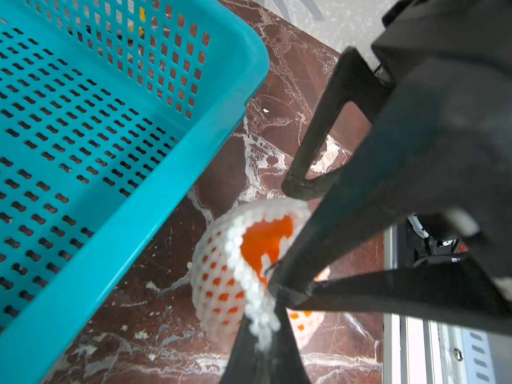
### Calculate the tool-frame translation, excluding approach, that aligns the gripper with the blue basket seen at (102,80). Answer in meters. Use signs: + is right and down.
-0.155, -0.070

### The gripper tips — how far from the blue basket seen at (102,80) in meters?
0.241

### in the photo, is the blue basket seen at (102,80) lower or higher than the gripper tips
higher

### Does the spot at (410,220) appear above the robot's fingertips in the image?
yes

